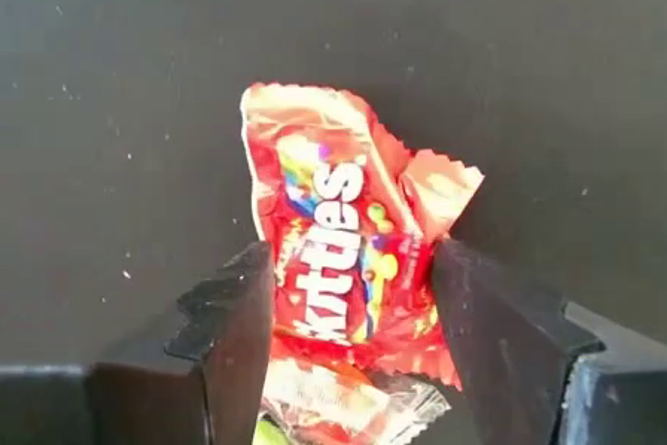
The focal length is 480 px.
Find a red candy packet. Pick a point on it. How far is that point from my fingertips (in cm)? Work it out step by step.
Where the fingertips would meet: at (363, 259), depth ≈ 10.9 cm
Red candy packet: at (361, 200), depth ≈ 10.5 cm
Ahead = object depth - fingertip depth = 10.5 - 10.9 = -0.4 cm
Right of the fingertips ≈ -0.1 cm
Down from the fingertips ≈ -1.3 cm
Distance = sqrt(ahead^2 + right^2 + down^2) = sqrt((-0.4)^2 + (-0.1)^2 + (-1.3)^2) = 1.4 cm
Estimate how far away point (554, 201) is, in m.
0.118
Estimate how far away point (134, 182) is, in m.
0.145
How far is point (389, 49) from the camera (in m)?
0.121
